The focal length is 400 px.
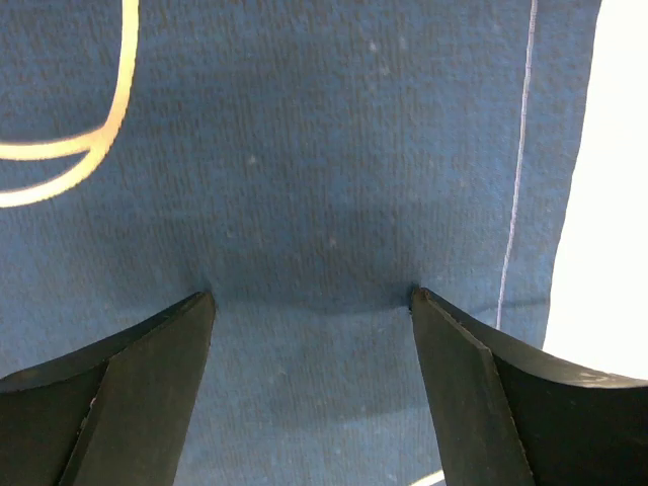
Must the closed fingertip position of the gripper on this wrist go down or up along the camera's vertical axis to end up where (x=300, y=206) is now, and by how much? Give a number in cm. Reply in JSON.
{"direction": "up", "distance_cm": 3.3}

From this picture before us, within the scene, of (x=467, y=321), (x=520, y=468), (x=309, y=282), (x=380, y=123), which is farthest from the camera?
(x=309, y=282)

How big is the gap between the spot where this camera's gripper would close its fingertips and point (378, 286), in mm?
26

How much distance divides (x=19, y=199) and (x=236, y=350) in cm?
9.2

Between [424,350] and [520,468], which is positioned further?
[424,350]

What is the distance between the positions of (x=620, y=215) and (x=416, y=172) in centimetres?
8.1

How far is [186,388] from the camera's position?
0.120 meters

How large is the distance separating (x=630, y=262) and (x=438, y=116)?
0.100m

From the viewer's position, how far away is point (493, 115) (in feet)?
0.426

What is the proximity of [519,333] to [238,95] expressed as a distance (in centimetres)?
14.3

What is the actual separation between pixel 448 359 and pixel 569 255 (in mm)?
82

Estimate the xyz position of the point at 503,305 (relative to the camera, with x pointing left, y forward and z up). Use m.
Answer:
(-0.071, 0.160, -0.024)

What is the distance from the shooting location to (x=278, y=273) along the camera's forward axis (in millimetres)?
148

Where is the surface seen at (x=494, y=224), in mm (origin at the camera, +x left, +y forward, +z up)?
(-62, 146, 8)

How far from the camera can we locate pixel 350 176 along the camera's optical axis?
13.5cm

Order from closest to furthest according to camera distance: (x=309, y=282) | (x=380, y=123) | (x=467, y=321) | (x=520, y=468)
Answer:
(x=520, y=468), (x=467, y=321), (x=380, y=123), (x=309, y=282)

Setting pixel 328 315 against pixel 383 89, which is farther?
pixel 328 315

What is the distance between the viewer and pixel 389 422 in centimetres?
18.3

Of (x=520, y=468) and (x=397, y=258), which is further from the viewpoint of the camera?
(x=397, y=258)

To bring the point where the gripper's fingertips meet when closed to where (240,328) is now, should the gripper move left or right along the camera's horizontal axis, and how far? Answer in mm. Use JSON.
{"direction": "left", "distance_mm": 28}

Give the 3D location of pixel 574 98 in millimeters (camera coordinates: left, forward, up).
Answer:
(-81, 129, 48)

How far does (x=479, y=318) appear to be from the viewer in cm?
16.2

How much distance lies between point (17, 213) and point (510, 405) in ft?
0.511

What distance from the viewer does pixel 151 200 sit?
13.5 cm

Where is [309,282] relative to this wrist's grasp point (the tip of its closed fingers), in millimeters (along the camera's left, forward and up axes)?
(1, 1, 5)

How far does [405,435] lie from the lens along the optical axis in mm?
187

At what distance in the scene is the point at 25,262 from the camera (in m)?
0.141
